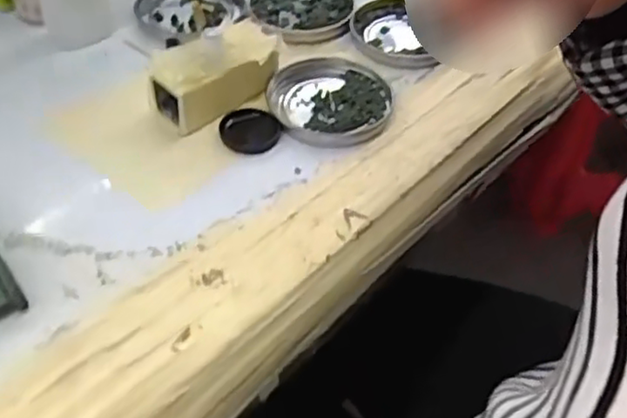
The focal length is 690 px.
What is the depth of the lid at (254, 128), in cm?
41.6
